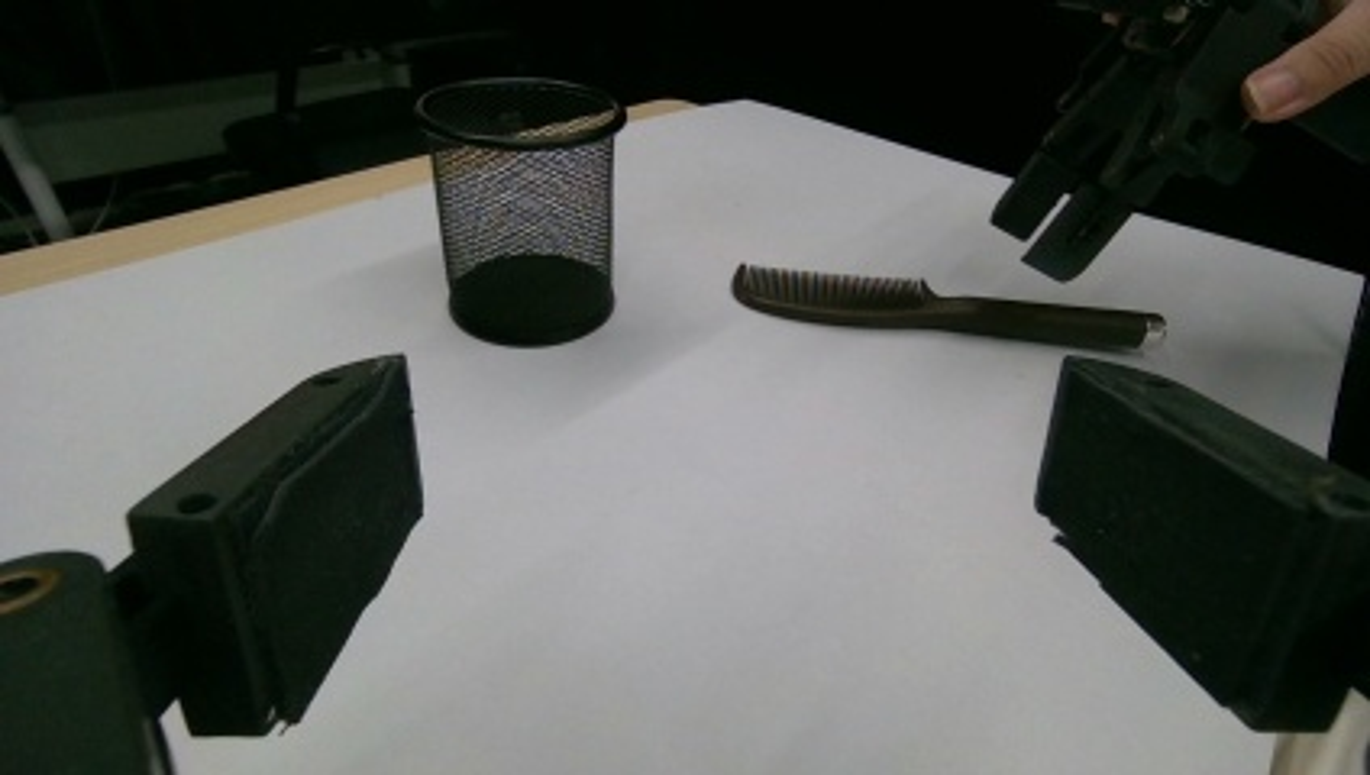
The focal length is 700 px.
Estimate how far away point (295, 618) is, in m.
0.067
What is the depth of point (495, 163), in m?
0.276
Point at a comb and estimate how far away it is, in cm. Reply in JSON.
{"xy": [903, 301], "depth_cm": 37.2}
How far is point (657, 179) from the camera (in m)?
0.507
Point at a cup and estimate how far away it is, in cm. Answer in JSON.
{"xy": [528, 208], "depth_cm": 29.0}
